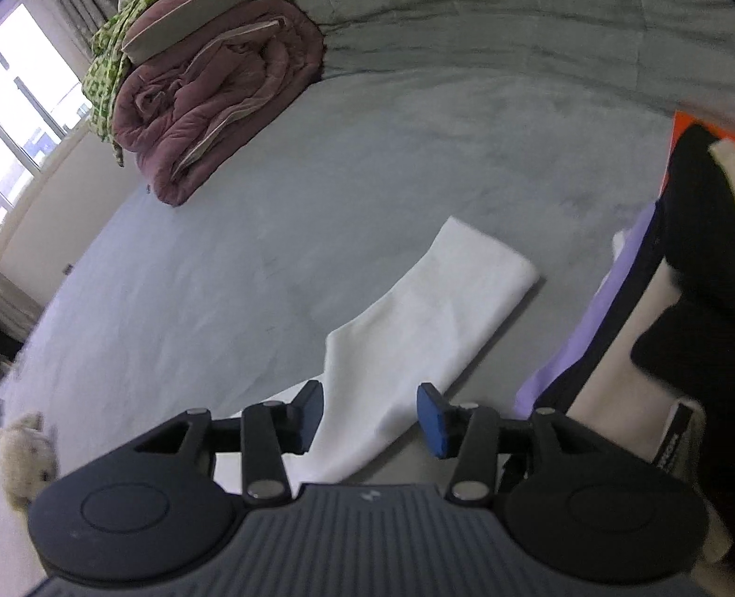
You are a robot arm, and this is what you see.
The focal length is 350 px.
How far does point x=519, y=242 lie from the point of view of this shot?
23.8cm.

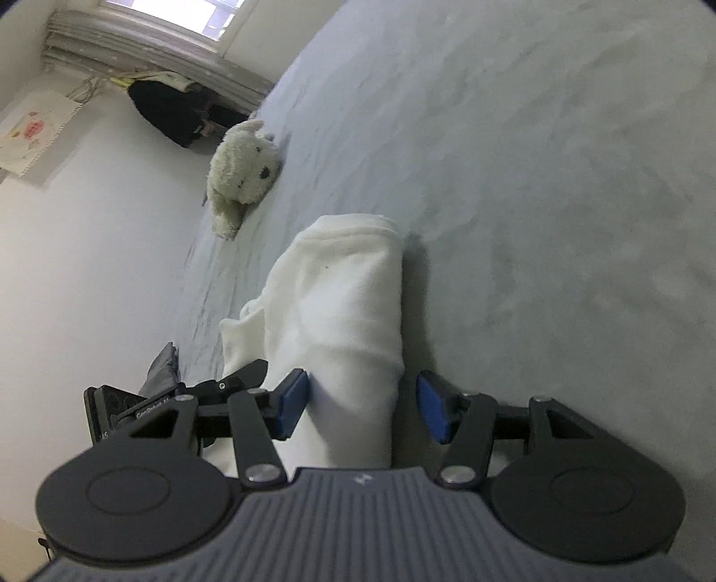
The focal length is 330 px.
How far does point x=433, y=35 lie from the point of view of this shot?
28.0cm.

